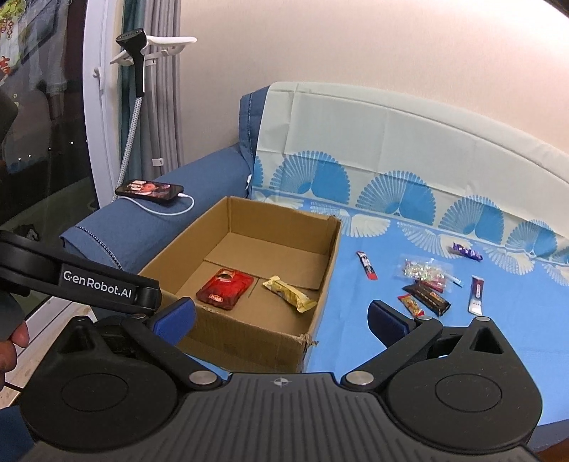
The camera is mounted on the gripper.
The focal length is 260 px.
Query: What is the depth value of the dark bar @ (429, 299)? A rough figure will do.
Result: Roughly 52cm.
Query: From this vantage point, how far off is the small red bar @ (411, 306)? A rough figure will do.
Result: Roughly 51cm.
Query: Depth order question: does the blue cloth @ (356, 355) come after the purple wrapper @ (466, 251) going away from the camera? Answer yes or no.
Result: No.
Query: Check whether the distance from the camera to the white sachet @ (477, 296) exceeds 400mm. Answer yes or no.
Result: Yes.
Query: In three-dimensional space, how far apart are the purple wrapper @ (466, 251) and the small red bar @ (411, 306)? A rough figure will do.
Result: Roughly 34cm.
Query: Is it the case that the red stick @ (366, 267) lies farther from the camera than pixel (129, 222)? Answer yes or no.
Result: Yes.
